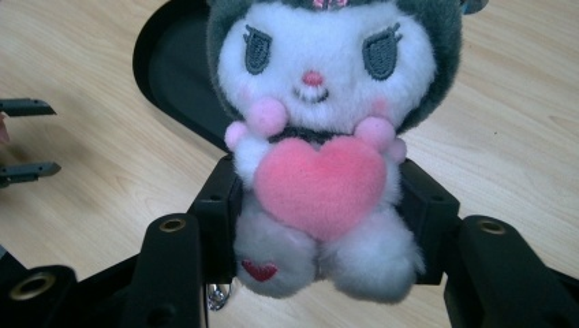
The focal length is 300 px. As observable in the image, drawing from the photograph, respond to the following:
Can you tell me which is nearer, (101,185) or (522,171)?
(522,171)

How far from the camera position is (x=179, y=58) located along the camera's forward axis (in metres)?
0.354

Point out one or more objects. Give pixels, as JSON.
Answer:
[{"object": "plush toy", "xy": [328, 137]}]

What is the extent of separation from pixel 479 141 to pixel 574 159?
0.081m

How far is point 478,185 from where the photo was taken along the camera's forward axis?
28.1cm

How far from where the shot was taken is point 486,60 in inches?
11.99

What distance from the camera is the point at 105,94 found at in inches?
14.21

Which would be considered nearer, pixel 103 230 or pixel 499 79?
pixel 499 79

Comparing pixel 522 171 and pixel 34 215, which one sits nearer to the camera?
pixel 522 171

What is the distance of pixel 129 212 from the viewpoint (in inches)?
12.83

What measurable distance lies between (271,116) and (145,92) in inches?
12.69

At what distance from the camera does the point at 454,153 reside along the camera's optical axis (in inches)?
11.42

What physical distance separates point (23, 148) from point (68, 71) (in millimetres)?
109

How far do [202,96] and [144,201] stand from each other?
13.4 centimetres

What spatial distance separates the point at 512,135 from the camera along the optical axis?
0.286 metres

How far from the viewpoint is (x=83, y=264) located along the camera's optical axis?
1.054 ft

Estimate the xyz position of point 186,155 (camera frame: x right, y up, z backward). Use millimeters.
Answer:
(-114, 10, -330)

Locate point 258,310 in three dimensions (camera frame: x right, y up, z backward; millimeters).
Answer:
(-29, -143, -287)
